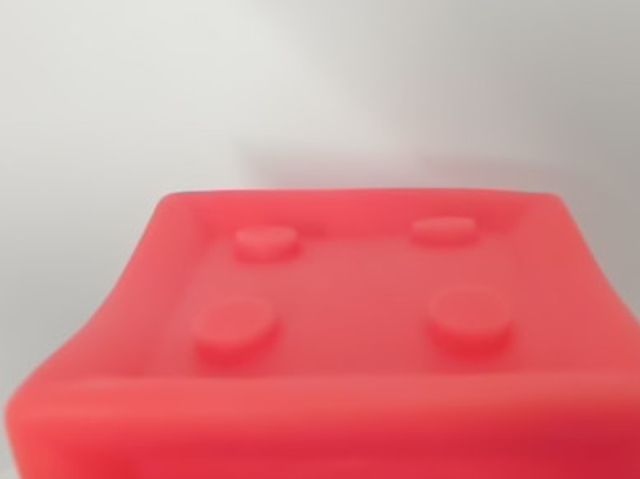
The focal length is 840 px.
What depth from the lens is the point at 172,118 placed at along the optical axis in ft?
0.47

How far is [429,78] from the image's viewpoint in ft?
0.45

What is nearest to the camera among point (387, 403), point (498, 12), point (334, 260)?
point (387, 403)

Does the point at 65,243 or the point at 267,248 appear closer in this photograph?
the point at 267,248

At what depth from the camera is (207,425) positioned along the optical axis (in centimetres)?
7.4

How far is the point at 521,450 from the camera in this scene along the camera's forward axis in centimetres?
7.3

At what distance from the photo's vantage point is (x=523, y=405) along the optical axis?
72 mm

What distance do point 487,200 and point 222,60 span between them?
0.176 ft

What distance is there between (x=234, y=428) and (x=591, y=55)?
0.09 meters

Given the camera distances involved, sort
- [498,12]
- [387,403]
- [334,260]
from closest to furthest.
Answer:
1. [387,403]
2. [334,260]
3. [498,12]

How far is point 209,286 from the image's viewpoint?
9.4 centimetres

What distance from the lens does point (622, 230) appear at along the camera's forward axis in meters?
0.14

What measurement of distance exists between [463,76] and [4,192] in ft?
0.27

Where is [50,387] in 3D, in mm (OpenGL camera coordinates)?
(-23, -13, -76)

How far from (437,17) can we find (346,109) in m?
0.02

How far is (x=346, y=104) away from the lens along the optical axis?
0.459 ft

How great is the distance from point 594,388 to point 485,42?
0.254 ft

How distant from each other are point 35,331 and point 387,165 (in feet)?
0.23

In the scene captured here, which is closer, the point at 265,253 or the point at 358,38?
the point at 265,253

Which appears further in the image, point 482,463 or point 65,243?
point 65,243

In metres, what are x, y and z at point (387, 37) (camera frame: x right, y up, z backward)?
(0.011, 0.033, -0.136)

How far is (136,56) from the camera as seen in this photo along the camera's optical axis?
0.14 meters

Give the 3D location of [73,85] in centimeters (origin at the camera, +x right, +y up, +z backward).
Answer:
(-4.1, 2.6, -14.2)
